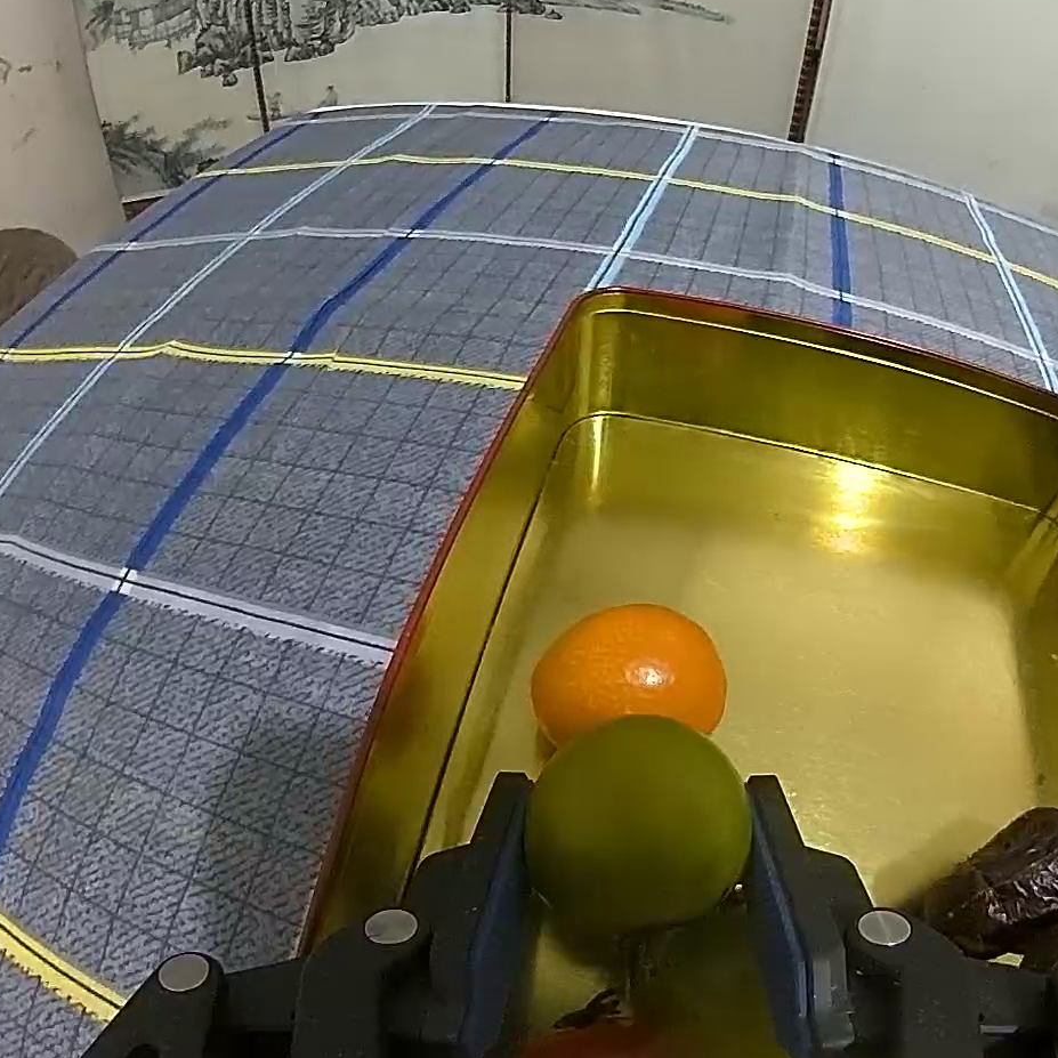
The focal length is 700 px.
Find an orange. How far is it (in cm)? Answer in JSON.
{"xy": [627, 659], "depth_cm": 13.4}
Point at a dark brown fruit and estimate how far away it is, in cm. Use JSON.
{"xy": [1039, 871], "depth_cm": 10.8}
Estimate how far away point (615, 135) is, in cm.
39.7
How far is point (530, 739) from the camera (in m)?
0.155
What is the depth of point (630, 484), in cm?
20.1
